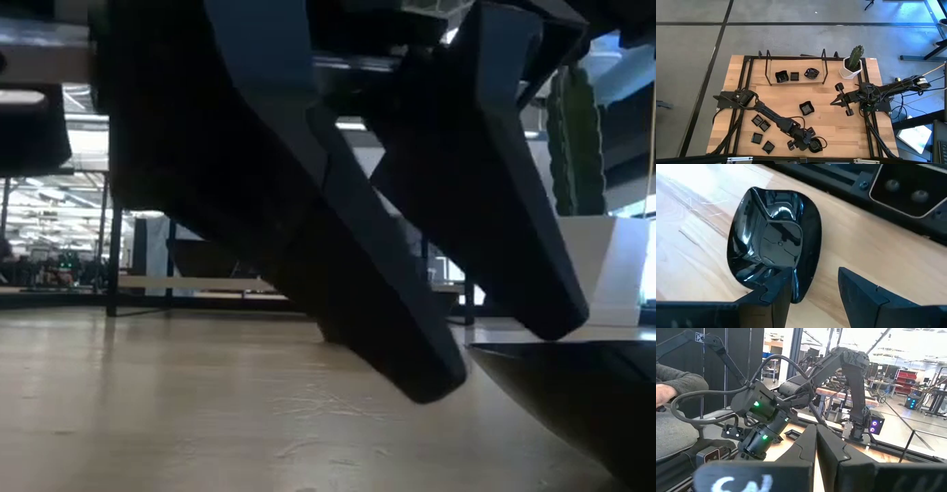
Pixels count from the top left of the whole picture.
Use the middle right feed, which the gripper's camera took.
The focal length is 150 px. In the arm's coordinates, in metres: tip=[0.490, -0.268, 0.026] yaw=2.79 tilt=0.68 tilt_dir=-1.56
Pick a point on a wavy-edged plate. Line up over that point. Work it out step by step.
Wavy-edged plate: pixel (771, 241)
Where the gripper would land: (820, 274)
Error right in the picture ≈ -0.045 m
Error up in the picture ≈ 0.033 m
Picture right, in the arm's axes = (cos(yaw), sin(yaw)) = (cos(2.79), sin(2.79)) = (-0.939, 0.344)
Picture up, in the arm's axes = (-sin(yaw), cos(yaw)) = (-0.344, -0.939)
Move = error right × picture right + error up × picture up = -0.045 × (-0.939, 0.344) + 0.033 × (-0.344, -0.939) = (0.031, -0.046) m
New position = tip + move = (0.490, -0.268) + (0.031, -0.046) = (0.521, -0.314) m
Length of the move = √(0.031² + (-0.046)²) = 0.055 m
Lined up already (within 0.02 m)? 0.055 ≥ 0.02, so no
